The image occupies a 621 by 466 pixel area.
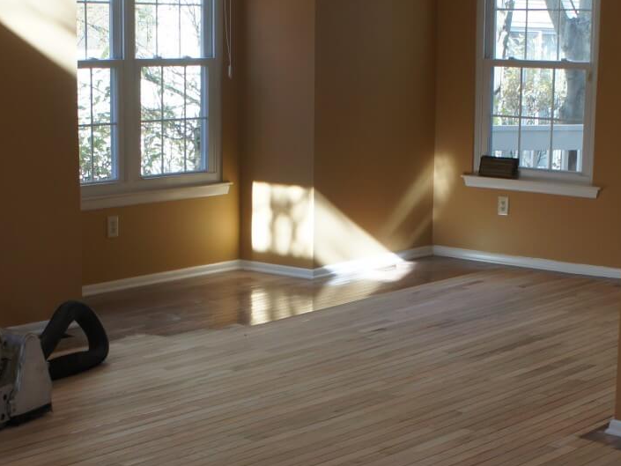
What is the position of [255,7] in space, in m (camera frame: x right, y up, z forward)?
(-0.36, 1.43, 8.81)

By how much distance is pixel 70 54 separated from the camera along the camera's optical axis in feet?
23.1

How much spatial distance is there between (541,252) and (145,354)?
139 inches

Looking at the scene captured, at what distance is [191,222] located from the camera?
28.7 ft

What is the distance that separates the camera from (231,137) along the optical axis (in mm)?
8950

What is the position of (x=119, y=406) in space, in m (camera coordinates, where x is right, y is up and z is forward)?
(-0.80, -0.73, 5.63)

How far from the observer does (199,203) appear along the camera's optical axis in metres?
8.78

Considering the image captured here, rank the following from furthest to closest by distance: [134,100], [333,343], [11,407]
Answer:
[134,100] > [333,343] > [11,407]

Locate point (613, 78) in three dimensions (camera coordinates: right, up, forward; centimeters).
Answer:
(191, 96, 870)

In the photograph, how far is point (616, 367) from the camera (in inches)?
239

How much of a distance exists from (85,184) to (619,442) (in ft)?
13.1

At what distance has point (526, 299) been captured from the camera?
812cm

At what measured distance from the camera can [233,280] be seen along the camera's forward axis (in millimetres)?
8707

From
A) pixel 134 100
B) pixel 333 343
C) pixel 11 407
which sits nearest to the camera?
pixel 11 407

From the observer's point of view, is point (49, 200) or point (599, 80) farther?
point (599, 80)

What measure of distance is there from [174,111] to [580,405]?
381 cm

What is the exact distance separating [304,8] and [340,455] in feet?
13.8

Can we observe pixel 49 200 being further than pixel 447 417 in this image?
Yes

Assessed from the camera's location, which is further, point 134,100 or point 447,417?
point 134,100

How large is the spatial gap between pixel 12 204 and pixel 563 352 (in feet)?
9.32

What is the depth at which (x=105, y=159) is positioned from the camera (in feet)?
27.1

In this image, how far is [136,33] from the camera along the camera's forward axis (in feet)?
27.1

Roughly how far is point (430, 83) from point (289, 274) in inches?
69.9
